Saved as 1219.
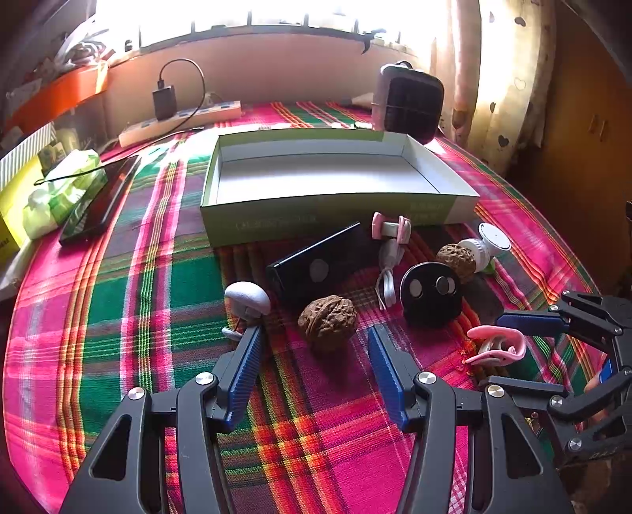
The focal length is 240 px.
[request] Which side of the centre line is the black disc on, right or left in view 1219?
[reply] right
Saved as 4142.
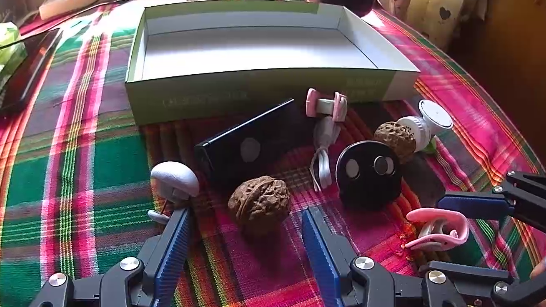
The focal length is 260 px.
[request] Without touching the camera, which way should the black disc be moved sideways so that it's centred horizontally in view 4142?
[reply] left
